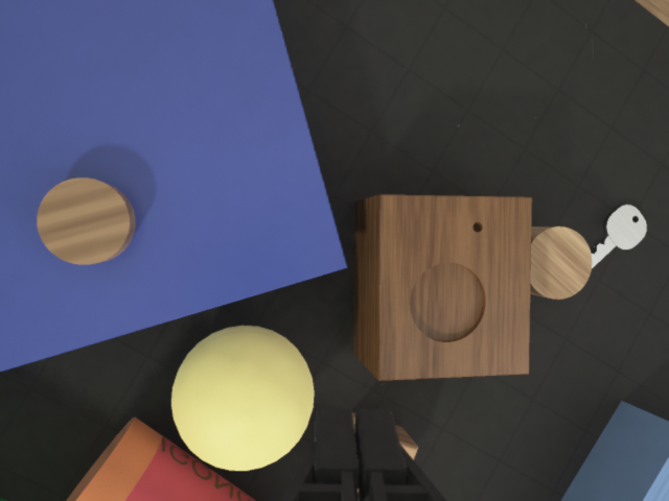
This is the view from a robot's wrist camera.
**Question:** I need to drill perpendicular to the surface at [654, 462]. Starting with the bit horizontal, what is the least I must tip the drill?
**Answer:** 0 deg

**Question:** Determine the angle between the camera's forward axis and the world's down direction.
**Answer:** 10 deg

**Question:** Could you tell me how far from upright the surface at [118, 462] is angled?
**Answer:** 44 deg

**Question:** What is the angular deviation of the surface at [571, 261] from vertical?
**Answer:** 90 deg

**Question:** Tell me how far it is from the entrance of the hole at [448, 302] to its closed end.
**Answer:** 0.3 cm

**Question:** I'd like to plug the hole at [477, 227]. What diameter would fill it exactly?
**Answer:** 0.4 cm

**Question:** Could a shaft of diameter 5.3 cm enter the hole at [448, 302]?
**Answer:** no

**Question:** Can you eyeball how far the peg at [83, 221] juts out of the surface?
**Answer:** 1.2 cm

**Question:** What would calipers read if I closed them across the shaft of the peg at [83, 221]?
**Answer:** 3.3 cm

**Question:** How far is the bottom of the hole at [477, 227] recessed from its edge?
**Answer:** 0.4 cm

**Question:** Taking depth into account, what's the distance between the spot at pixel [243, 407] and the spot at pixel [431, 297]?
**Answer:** 9.1 cm

